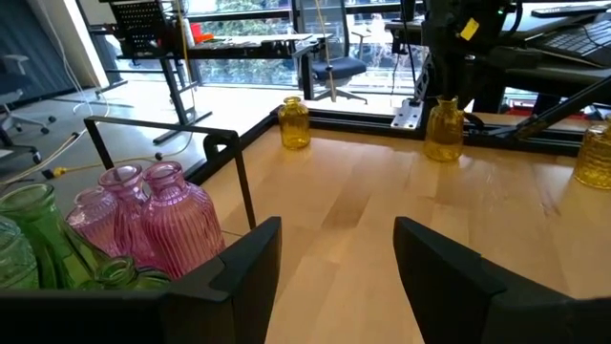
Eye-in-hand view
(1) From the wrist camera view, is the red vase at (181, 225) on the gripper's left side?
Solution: Yes
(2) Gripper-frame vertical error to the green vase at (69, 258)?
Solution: 9.4cm down
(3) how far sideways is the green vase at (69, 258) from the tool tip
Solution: 20.6cm left
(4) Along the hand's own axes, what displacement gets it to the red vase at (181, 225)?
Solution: 11.8cm left, 7.5cm down, 13.4cm forward
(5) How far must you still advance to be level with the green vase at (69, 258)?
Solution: 11.5cm
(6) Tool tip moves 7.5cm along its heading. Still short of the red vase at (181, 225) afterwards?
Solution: Yes
